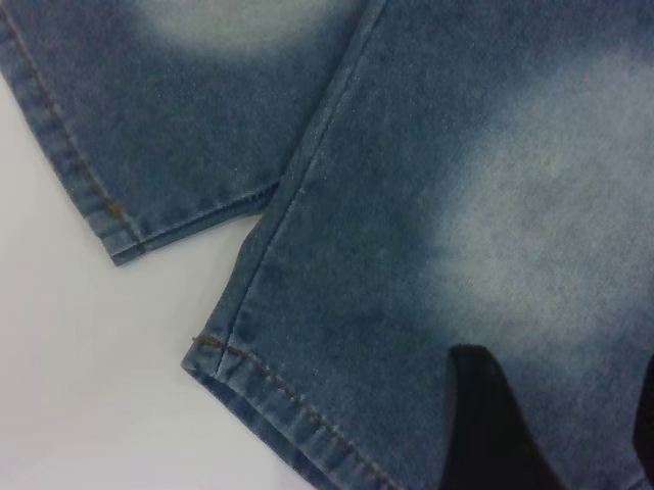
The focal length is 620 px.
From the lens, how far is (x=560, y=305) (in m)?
0.279

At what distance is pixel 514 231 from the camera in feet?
0.930

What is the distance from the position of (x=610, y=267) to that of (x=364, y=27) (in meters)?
0.157

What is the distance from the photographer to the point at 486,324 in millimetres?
282

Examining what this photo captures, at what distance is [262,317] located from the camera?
0.288 meters

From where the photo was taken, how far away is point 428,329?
284mm

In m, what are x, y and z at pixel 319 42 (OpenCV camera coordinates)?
(-0.007, -0.102, 0.304)

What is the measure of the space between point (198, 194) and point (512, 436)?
0.770ft

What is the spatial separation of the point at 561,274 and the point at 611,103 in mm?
82

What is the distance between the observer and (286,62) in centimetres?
30.4

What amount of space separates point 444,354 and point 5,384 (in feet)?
0.682

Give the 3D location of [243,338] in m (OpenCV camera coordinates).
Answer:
(-0.042, 0.039, 0.287)

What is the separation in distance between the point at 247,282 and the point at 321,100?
0.305 feet

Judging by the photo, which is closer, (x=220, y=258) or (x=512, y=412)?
(x=512, y=412)

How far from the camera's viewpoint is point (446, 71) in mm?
291

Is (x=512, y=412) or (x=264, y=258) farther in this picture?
(x=264, y=258)

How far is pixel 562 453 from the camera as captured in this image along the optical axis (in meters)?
0.275

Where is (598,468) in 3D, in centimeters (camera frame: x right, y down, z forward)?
(11.4, 9.3, 27.3)

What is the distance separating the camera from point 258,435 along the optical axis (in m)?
0.290

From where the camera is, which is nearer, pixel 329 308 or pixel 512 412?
pixel 512 412

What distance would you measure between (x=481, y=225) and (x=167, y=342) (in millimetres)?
157
